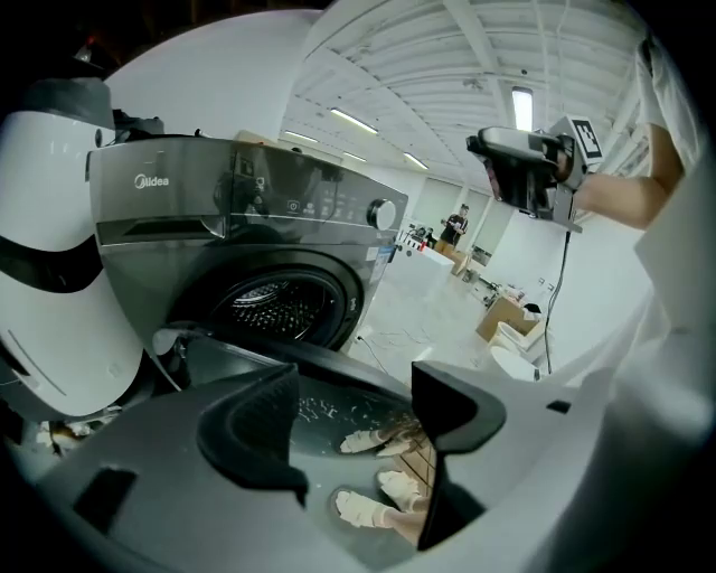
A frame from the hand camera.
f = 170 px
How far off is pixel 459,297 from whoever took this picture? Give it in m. 3.06 m or so.
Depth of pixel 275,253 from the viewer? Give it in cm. 26 cm from the camera.
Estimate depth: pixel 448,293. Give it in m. Maybe 3.03 m.
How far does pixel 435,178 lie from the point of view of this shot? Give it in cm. Estimated at 533 cm.
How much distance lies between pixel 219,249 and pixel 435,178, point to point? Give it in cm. Straight line: 716 cm.
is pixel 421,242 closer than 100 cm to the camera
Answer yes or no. no
